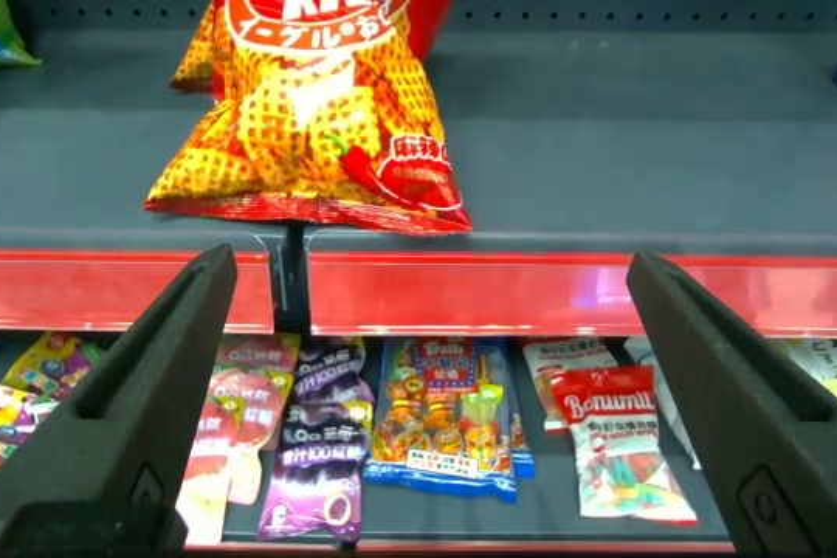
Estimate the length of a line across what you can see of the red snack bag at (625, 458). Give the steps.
True span ≈ 17.3 cm
Endpoints: (605, 369), (638, 516)
Apparent span = sqrt((638 - 605)^2 + (516 - 369)^2) = 151 px
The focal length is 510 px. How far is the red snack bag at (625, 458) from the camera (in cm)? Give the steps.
Distance = focal length * true span / apparent span = 510 * 17.3 / 151 = 58.4 cm
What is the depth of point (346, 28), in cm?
20.8
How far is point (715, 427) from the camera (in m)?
0.090
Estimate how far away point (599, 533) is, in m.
0.553
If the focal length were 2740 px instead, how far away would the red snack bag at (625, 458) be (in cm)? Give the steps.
Distance = focal length * true span / apparent span = 2740 * 17.3 / 151 = 313.9 cm
